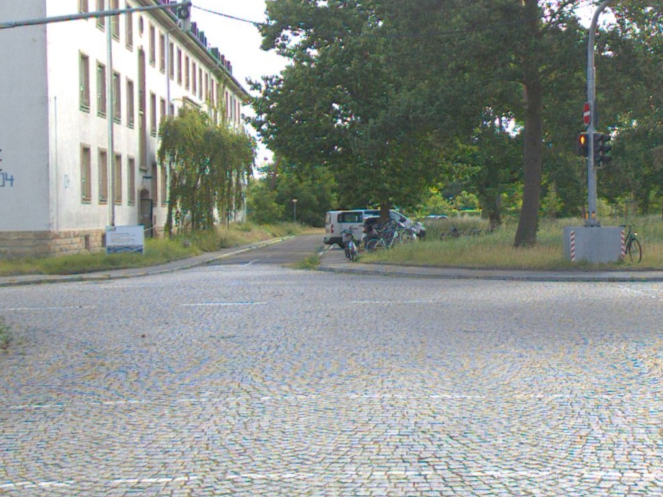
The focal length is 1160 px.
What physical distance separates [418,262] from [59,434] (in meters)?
25.5

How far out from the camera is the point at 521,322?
54.0ft

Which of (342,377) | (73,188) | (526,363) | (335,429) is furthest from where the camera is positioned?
(73,188)

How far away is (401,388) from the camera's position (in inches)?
404

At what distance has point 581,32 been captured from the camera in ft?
108

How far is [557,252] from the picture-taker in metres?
36.7

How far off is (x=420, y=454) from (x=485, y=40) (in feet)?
91.3

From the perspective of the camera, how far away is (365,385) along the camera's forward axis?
1047cm

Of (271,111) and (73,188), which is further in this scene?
(271,111)

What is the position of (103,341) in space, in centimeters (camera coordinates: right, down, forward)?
(-288, 112, 1527)

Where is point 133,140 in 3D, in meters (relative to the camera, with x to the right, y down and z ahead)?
(-9.32, -4.89, 56.36)

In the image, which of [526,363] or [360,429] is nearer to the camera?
[360,429]

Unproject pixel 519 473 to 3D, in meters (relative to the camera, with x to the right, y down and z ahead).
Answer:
(1.13, 1.29, 6.96)

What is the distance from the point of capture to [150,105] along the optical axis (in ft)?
201

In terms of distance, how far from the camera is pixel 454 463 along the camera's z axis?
7186 millimetres

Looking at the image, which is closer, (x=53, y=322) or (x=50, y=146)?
(x=53, y=322)

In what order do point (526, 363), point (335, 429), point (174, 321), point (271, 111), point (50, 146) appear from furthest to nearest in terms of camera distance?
point (271, 111), point (50, 146), point (174, 321), point (526, 363), point (335, 429)

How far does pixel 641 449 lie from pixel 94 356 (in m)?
7.66

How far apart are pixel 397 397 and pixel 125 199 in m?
46.1

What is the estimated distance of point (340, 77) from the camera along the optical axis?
158 ft

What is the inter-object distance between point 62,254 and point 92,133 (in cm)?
690

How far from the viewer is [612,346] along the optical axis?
13170 millimetres

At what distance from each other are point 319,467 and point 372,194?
1715 inches
